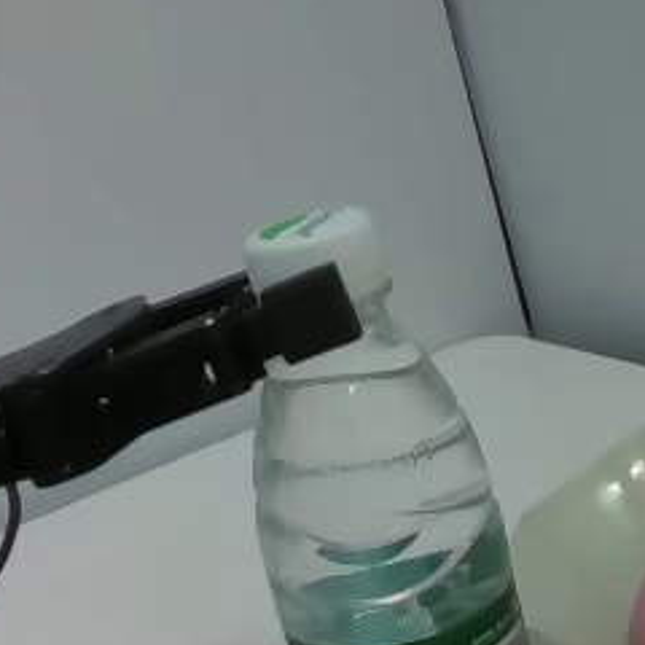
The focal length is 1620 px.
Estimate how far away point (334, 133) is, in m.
0.865
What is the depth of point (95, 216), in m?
0.810
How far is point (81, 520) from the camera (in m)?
0.781
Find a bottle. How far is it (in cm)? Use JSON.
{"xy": [380, 525], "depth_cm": 38.7}
